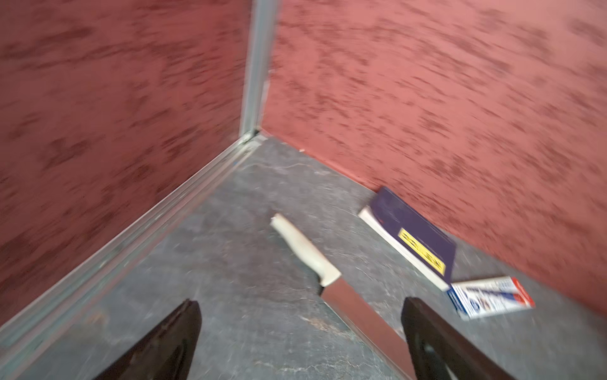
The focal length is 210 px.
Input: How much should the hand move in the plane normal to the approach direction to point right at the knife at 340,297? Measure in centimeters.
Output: right: 5.5 cm, down: 17.8 cm
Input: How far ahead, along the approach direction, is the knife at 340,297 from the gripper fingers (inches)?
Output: 5.6 in
